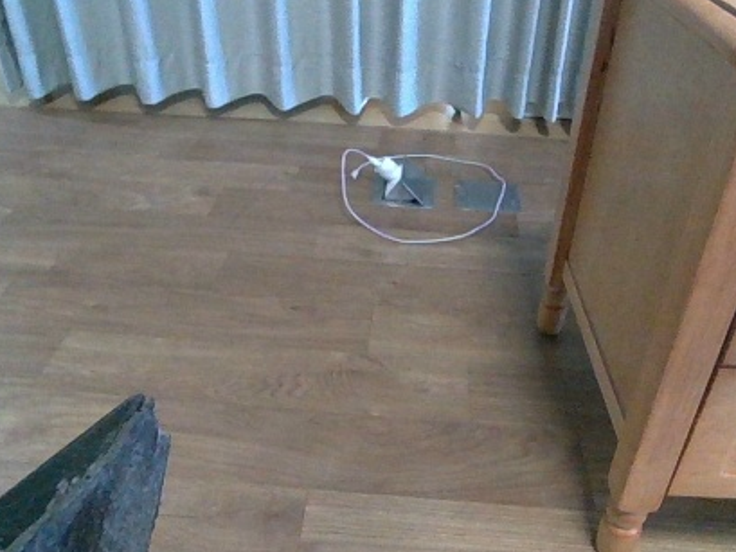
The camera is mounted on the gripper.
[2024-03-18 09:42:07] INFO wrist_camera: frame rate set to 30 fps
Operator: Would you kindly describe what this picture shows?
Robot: A white cord and plug lie on a wood-look floor in front of pale blue-grey curtains, with a piece of wooden furniture on the right and a dark, worn-looking gripper part at the lower left.
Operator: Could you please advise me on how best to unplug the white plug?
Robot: Grip the plug, not the cord.
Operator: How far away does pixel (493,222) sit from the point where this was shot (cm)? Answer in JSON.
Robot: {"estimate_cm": 130.2}
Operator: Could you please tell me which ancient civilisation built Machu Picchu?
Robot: The Inca civilisation
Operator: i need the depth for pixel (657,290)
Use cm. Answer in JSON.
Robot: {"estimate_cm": 57.1}
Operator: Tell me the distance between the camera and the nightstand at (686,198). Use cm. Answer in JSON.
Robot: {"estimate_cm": 51.3}
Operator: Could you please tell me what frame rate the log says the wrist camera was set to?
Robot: The frame rate was set to 30 fps.
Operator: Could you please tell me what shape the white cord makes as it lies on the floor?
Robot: It makes a rough oval loop.
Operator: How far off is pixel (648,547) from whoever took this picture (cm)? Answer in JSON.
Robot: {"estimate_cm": 71.3}
